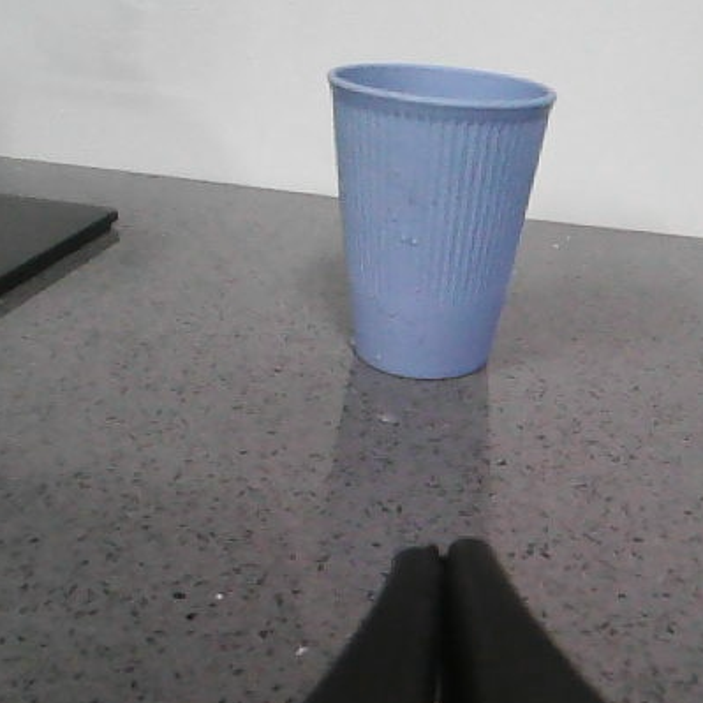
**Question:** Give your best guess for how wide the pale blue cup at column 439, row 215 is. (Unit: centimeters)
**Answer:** about 6.6 cm

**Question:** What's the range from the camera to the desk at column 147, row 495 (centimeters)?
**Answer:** about 25.2 cm

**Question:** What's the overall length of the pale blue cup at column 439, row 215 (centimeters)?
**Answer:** about 12.6 cm

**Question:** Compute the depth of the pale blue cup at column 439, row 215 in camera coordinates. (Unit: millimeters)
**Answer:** about 294 mm

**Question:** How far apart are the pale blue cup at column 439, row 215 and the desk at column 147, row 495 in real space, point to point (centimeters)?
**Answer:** about 13.0 cm

